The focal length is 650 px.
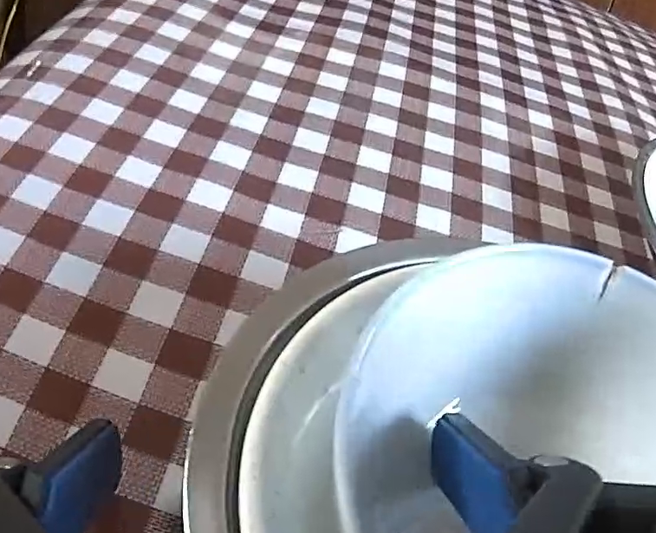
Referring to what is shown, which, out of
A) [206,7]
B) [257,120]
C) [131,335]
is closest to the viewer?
[131,335]

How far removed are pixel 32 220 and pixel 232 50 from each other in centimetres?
16.9

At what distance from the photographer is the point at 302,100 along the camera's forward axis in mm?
319

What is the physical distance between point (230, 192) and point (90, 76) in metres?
0.100

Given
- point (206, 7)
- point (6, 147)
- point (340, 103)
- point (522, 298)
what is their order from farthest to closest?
point (206, 7) > point (340, 103) > point (6, 147) > point (522, 298)

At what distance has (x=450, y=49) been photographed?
40.3cm

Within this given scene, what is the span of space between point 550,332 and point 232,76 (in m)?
0.222

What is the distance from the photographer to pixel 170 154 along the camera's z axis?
26.4 cm

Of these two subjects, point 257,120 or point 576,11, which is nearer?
point 257,120

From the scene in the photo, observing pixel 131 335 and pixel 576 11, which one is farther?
pixel 576 11

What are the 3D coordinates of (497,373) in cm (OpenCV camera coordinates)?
(4.5, 2.8, 16.5)

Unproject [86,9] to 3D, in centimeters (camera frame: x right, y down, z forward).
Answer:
(-13.9, -15.2, 33.6)

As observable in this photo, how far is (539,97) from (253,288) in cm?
25.3

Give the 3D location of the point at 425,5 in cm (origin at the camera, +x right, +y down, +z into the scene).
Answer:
(7.6, -19.5, 45.1)

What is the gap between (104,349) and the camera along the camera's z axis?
0.192 meters

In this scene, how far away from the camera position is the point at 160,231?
23.2 centimetres

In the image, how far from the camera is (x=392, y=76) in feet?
1.172

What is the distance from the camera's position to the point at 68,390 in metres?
0.179

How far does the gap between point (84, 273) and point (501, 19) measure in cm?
39.2

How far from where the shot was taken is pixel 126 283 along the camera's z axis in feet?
0.695

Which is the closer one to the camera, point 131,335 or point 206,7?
point 131,335

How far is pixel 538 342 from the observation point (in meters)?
0.165

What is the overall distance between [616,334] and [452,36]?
0.312m
